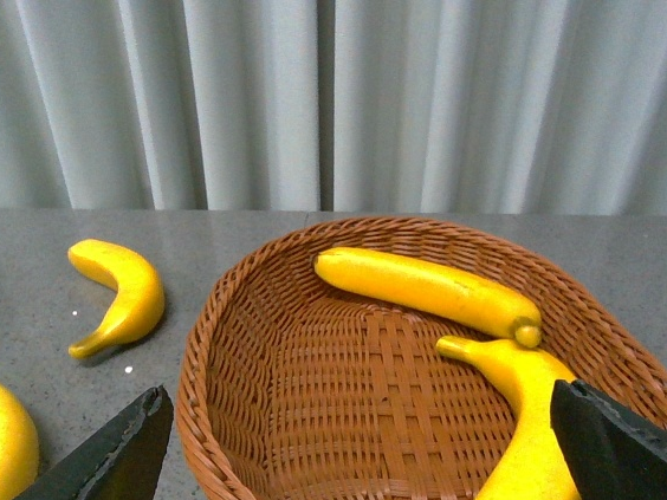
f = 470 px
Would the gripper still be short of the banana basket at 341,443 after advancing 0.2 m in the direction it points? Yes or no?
no
